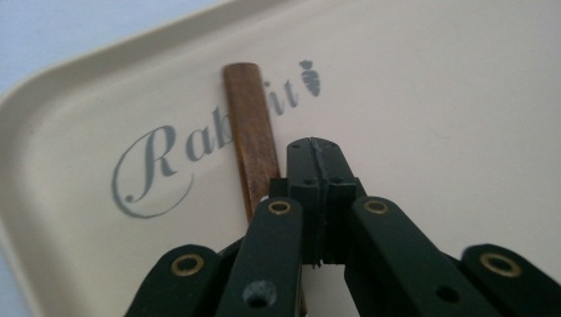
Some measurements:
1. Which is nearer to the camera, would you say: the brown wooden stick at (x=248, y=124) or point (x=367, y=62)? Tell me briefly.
The brown wooden stick at (x=248, y=124) is closer to the camera.
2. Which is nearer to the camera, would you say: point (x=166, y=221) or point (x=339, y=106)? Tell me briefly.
Point (x=166, y=221) is closer to the camera.
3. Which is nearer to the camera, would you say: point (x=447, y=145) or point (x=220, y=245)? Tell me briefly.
Point (x=220, y=245) is closer to the camera.
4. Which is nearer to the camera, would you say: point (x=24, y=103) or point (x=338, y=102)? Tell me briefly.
Point (x=24, y=103) is closer to the camera.
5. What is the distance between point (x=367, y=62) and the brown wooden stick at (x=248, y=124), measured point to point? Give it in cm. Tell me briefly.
Straight line: 7.3 cm.
